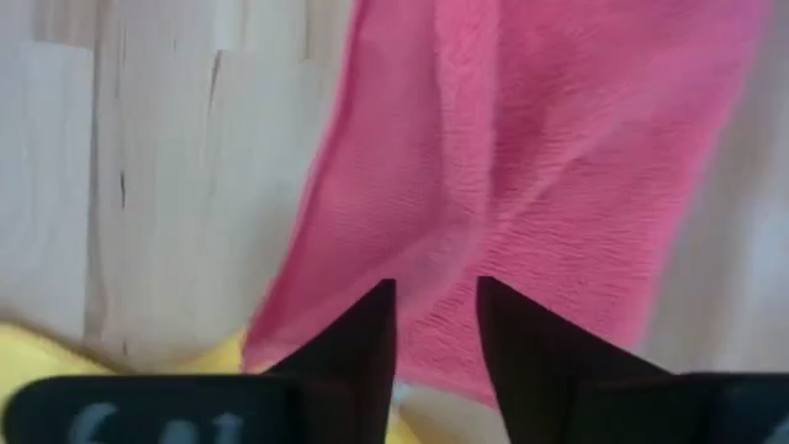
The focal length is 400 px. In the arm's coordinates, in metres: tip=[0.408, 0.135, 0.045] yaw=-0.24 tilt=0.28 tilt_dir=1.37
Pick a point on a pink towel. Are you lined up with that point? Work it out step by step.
Pink towel: at (533, 110)
Where the gripper would land: (427, 273)
Offset right in the picture ≈ 0.040 m
Offset up in the picture ≈ 0.059 m
Picture right, in the arm's axes = (cos(yaw), sin(yaw)) = (cos(-0.24), sin(-0.24)) = (0.971, -0.238)
Picture up, in the arm's axes = (-sin(yaw), cos(yaw)) = (0.238, 0.971)
Move = offset right * picture right + offset up * picture up = 0.040 * (0.971, -0.238) + 0.059 * (0.238, 0.971) = (0.053, 0.048) m
Target = tip + move = (0.408, 0.135) + (0.053, 0.048) = (0.461, 0.183) m
Length of the move = sqrt(0.053^2 + 0.048^2) = 0.072 m
Lined up (within 0.02 m)? 0.072 >= 0.02, so no
